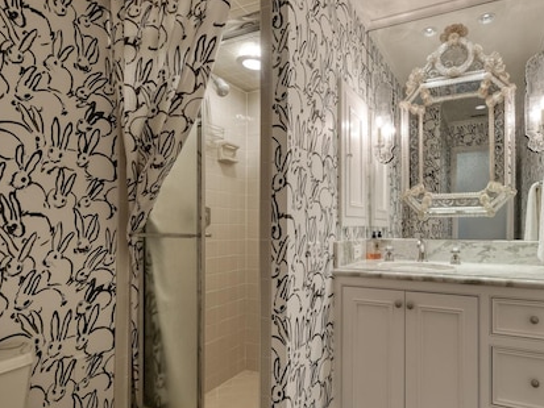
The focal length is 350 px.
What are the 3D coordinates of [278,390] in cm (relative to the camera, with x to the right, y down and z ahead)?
(3, 73, 137)

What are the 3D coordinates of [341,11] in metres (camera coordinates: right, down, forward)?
(0.39, -1.04, 1.90)

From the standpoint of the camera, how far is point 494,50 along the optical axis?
1.95 m

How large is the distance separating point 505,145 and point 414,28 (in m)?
0.91

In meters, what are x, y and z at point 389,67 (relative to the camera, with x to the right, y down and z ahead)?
(0.81, -0.93, 2.34)

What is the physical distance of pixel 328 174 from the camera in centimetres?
175

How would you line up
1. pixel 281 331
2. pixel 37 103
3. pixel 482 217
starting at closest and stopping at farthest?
pixel 281 331 → pixel 37 103 → pixel 482 217

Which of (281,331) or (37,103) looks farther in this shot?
(37,103)

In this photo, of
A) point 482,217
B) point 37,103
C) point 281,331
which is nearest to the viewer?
point 281,331

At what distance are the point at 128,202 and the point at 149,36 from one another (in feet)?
2.58

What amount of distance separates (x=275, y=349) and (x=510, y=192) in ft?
5.18

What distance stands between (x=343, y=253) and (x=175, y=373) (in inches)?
40.2

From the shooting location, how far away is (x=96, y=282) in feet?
5.92

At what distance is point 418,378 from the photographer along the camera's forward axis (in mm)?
1494

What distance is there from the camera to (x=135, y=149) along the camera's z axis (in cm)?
178

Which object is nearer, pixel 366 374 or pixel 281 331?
pixel 281 331

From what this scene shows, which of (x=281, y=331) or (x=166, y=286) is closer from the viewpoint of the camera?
(x=281, y=331)

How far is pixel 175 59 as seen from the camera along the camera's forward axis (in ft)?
5.42

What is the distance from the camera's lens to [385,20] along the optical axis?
84.5 inches

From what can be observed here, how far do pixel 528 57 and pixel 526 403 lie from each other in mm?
1863

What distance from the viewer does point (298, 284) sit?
1.46 meters

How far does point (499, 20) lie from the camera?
1872mm

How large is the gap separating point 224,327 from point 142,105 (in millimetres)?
1651
